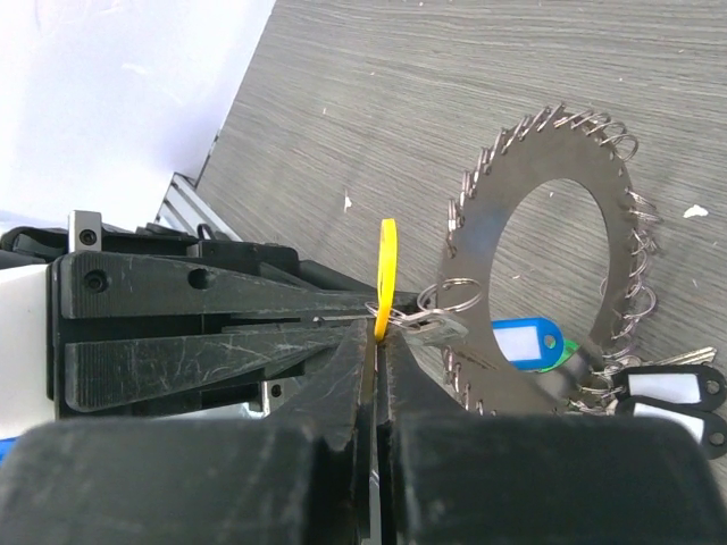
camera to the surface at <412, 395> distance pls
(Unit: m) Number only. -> 0.090
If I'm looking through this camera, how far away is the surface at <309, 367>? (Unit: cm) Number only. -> 19.2
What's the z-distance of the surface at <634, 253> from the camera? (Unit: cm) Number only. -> 23.4
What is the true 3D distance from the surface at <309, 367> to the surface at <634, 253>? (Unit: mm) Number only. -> 166
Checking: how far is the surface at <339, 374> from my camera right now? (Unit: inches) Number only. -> 4.0
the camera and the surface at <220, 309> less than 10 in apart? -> Yes.
